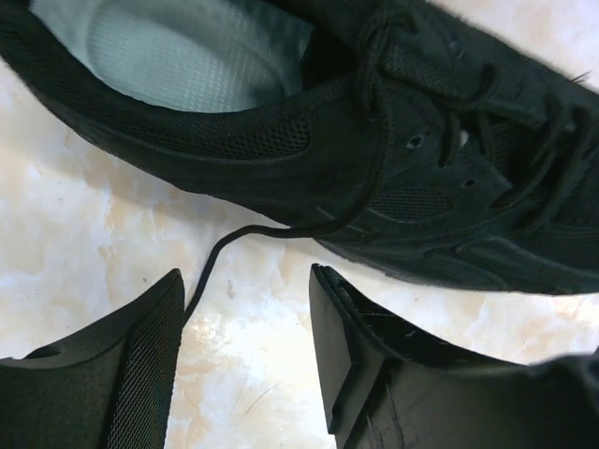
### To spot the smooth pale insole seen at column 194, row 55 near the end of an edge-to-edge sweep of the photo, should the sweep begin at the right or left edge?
right

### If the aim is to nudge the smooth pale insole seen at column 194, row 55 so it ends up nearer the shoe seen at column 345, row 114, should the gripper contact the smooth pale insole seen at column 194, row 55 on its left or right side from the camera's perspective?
left

